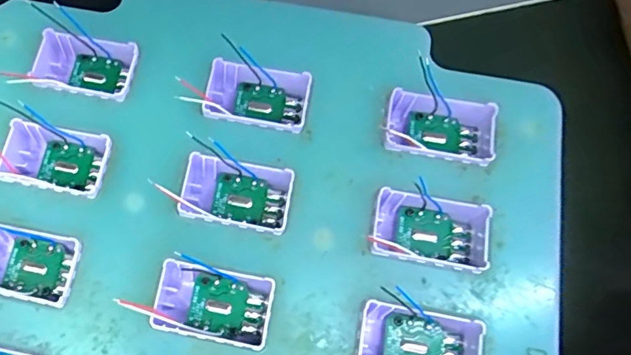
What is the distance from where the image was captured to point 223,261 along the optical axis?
0.444 feet

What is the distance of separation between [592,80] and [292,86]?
127 mm

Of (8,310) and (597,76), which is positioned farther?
(597,76)

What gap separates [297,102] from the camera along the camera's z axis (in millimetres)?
162

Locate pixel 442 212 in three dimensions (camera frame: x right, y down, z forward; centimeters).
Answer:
(3.6, 1.1, 15.5)

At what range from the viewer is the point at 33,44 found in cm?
14.6

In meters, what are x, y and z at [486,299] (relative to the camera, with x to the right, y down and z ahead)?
(0.045, 0.033, 0.143)

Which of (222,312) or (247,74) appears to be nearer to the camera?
(222,312)

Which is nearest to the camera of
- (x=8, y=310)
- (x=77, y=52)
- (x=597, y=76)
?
(x=8, y=310)

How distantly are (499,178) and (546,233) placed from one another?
1.9 centimetres

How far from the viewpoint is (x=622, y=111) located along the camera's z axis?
203mm

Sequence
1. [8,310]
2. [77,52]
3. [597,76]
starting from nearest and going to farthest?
1. [8,310]
2. [77,52]
3. [597,76]

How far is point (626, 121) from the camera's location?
20.2 centimetres

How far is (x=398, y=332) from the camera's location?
143 mm

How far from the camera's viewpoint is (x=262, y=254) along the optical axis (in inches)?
5.43

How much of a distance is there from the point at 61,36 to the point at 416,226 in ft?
0.410

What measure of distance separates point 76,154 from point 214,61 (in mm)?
52

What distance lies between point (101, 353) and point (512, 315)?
0.357 feet

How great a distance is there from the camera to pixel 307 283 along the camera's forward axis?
13.7 cm

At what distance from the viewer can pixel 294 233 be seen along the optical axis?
0.463 feet

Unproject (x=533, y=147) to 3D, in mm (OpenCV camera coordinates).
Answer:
(61, -8, 160)
